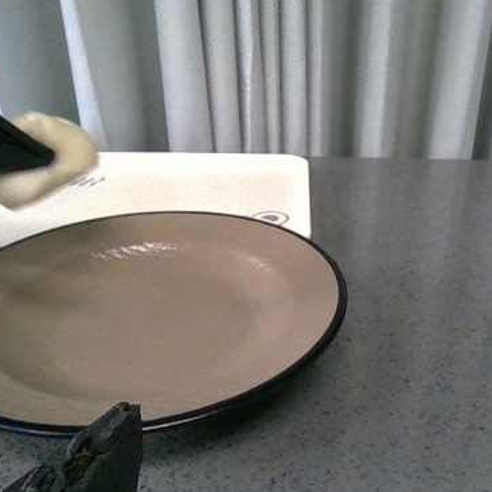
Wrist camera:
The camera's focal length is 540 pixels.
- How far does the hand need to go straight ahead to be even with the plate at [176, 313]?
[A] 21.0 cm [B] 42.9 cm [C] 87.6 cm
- A
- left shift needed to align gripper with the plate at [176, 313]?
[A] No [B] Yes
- B
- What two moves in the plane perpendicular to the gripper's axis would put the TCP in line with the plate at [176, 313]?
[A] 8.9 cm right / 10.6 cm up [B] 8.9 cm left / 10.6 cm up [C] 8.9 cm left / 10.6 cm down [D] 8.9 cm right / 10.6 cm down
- C
